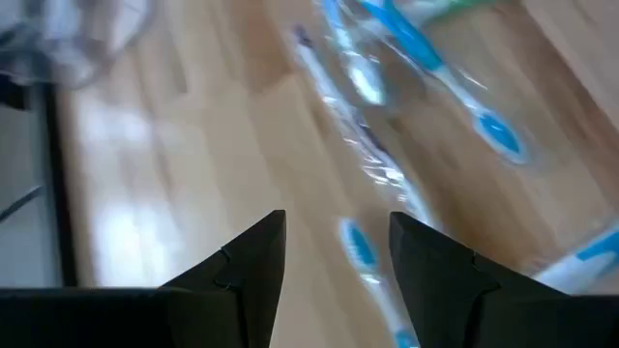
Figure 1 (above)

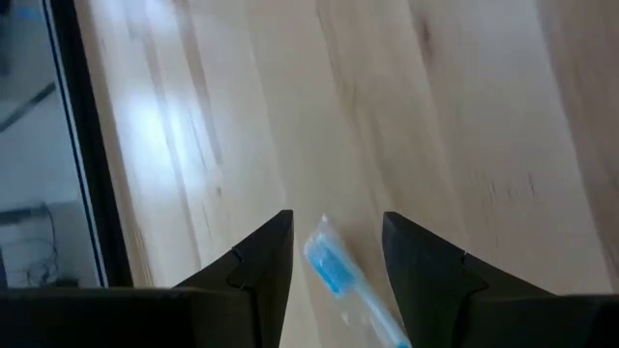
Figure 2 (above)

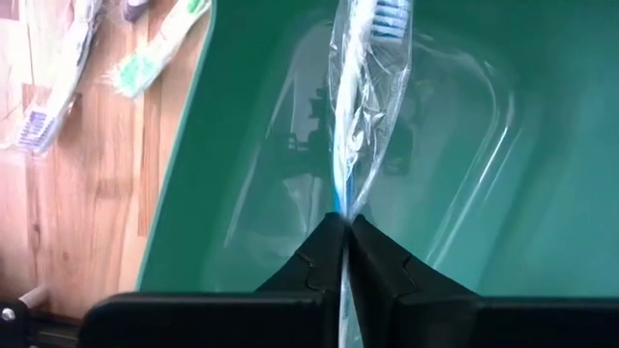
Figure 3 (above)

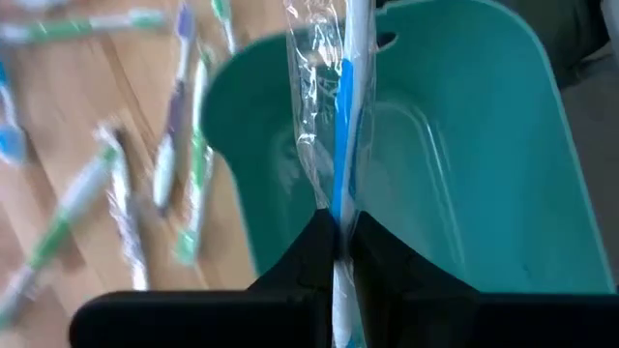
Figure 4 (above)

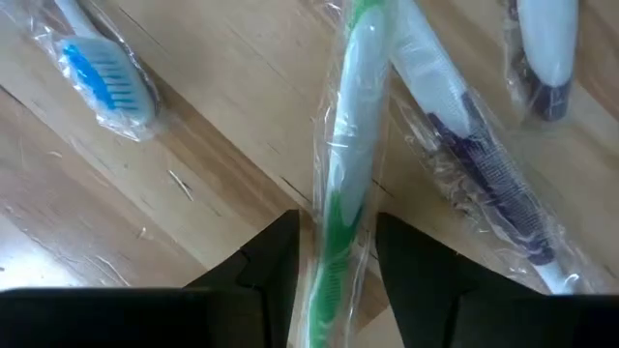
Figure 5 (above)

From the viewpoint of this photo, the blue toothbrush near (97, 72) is 3.7 inches away.
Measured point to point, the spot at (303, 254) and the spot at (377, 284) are 1.1 inches apart.
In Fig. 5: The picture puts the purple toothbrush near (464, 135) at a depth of 3.8 inches.
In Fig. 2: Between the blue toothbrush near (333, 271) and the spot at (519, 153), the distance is 4.0 inches.
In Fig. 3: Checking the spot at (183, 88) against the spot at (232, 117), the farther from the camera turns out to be the spot at (183, 88).
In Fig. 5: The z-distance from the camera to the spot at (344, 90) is 3.7 inches.
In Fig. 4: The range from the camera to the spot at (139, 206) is 10.8 inches.
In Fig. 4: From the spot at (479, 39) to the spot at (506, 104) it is 1.8 inches.
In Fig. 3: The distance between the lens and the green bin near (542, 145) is 8.0 inches.
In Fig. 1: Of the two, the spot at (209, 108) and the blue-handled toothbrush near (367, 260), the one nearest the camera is the blue-handled toothbrush near (367, 260).
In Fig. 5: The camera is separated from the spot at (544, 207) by 3.9 inches.
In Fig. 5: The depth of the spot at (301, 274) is 4.5 inches.
